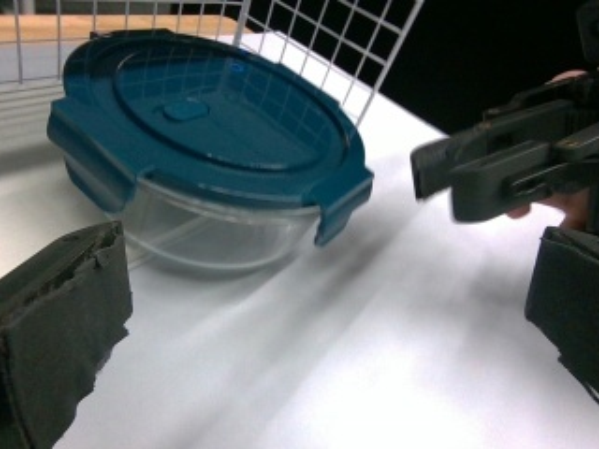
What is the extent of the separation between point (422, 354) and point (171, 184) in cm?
17.2

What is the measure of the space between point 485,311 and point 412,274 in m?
0.06

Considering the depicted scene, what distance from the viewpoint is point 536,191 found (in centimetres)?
16.2

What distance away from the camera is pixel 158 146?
17.8cm

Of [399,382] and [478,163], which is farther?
[399,382]

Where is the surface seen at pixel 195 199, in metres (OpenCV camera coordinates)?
(-0.044, -0.011, 0.170)

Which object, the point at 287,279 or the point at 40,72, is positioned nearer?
the point at 287,279

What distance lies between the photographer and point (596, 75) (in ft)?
0.64

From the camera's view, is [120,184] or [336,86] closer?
[120,184]

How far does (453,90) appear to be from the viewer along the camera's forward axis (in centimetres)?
68.2

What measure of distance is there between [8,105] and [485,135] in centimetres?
27.1

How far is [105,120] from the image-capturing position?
179 mm

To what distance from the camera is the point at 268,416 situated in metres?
0.18

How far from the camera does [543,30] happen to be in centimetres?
58.5

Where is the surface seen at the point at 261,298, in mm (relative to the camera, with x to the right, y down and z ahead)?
(-21, 41, 225)

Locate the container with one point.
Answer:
(206, 141)

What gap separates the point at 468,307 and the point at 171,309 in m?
0.20

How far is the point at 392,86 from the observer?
73.2 cm
